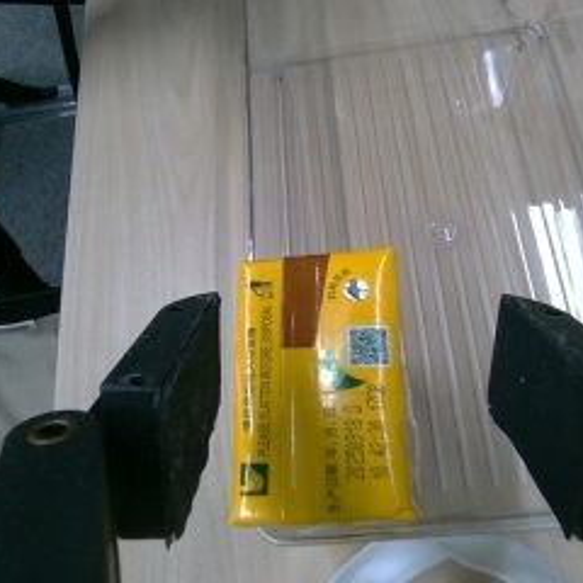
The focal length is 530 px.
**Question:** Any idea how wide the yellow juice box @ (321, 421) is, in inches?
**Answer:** 1.5 in

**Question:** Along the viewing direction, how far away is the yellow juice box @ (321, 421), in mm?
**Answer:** 116 mm

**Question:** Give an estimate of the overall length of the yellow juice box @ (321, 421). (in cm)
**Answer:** 6.1 cm

